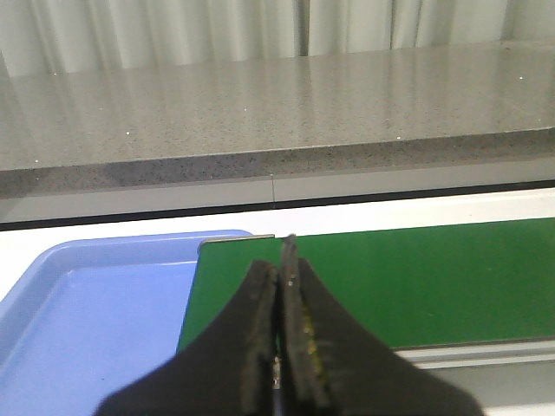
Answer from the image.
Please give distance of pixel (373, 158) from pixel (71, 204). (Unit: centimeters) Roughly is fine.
Roughly 43 centimeters in a straight line.

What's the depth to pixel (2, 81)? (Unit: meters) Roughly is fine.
Depth: 1.08 meters.

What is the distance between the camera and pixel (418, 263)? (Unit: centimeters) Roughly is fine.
38 centimeters or so.

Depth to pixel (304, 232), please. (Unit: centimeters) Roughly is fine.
Pixel (304, 232) sits about 56 centimeters away.

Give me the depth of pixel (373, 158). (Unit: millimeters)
It's about 586 millimeters away.

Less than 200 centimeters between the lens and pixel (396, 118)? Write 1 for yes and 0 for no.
1

